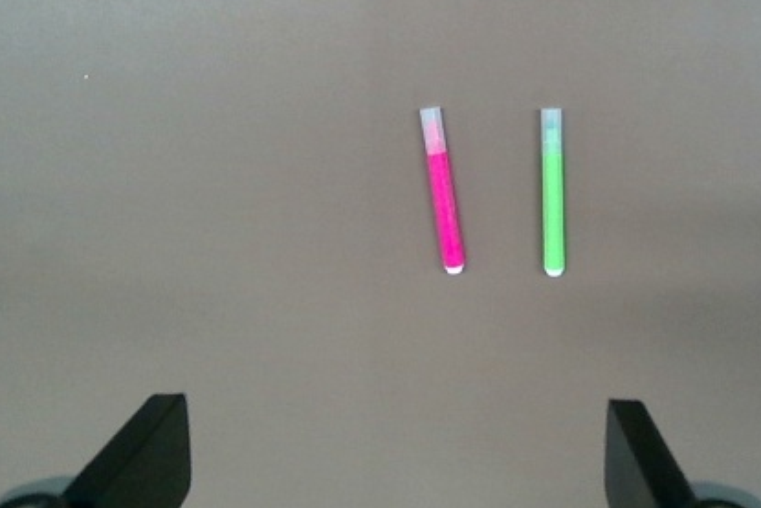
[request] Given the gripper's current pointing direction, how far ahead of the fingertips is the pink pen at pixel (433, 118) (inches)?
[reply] 15.4 in.
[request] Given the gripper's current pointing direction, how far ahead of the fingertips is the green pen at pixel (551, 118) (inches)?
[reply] 15.3 in.
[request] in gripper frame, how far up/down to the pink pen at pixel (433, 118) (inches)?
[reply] Up 1.8 in.
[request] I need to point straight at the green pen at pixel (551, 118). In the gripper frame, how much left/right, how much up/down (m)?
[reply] Right 0.090 m; up 0.046 m.
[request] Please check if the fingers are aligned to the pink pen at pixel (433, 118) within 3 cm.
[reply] No.
